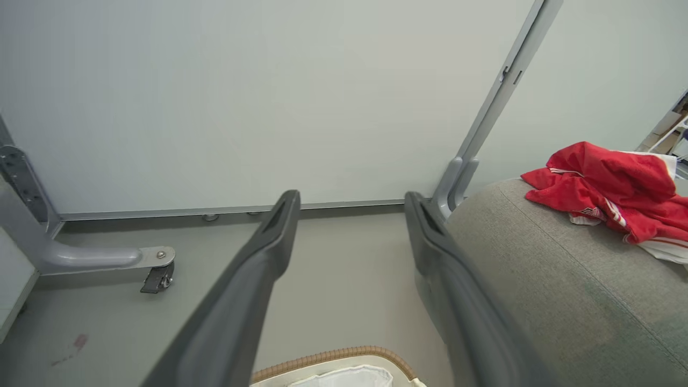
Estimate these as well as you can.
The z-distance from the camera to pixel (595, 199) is 37.4cm.
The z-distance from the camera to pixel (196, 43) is 40.8cm.
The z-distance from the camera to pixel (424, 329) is 57.7cm.
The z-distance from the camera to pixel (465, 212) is 52.3cm.
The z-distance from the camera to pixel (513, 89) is 69.0cm.
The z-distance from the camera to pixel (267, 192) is 63.8cm.
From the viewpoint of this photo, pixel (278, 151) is 57.7cm away.
